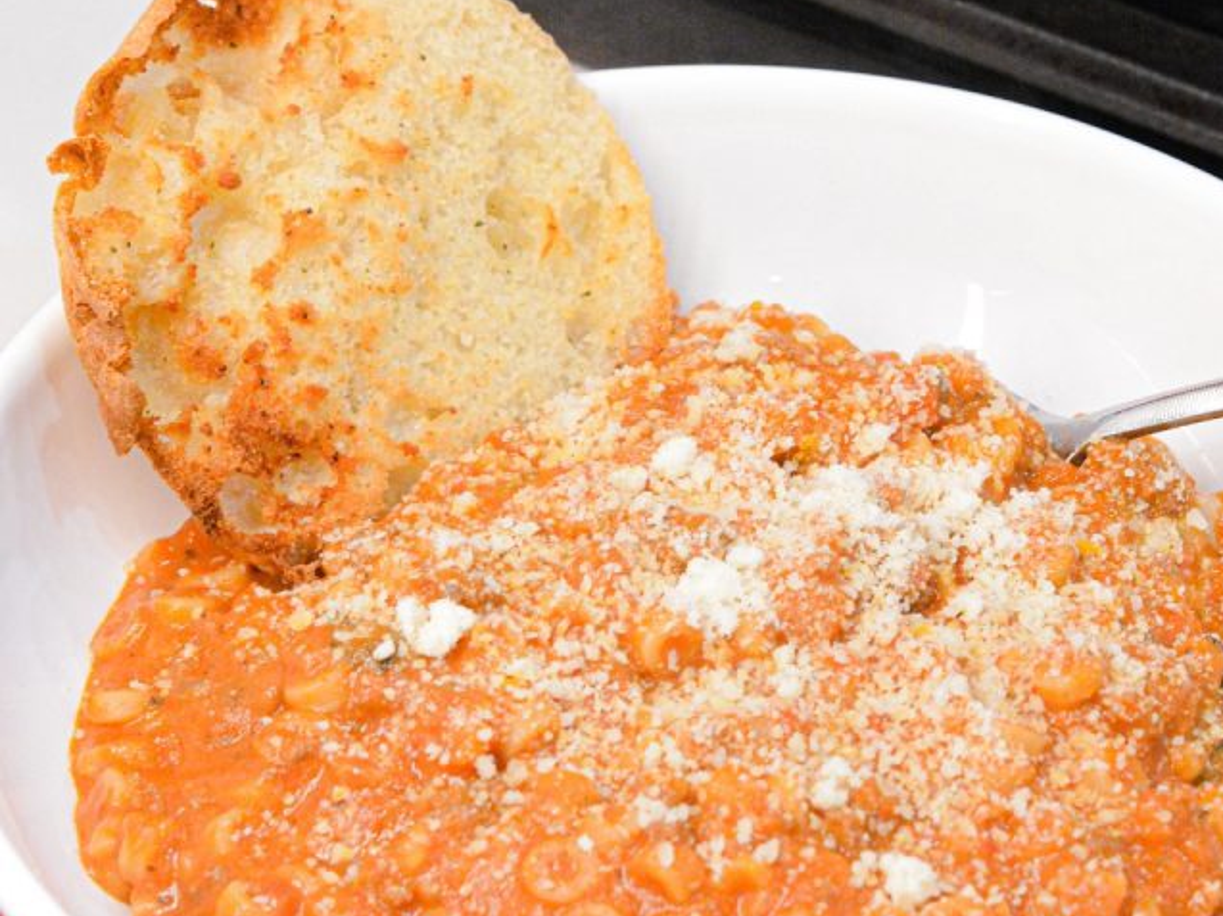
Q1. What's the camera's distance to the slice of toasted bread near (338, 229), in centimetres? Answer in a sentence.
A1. The slice of toasted bread near (338, 229) has a depth from the camera of 57.3 cm.

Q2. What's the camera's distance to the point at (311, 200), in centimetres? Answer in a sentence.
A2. The point at (311, 200) has a depth from the camera of 57.4 cm.

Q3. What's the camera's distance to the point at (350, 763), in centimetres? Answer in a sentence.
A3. The point at (350, 763) has a depth from the camera of 52.1 cm.

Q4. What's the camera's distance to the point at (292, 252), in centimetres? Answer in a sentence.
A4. The point at (292, 252) has a depth from the camera of 57.0 cm.

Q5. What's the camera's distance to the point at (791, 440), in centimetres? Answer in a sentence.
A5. The point at (791, 440) has a depth from the camera of 55.1 cm.

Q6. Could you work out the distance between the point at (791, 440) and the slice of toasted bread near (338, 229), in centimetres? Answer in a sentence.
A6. A straight line from the point at (791, 440) to the slice of toasted bread near (338, 229) would be 7.3 cm long.

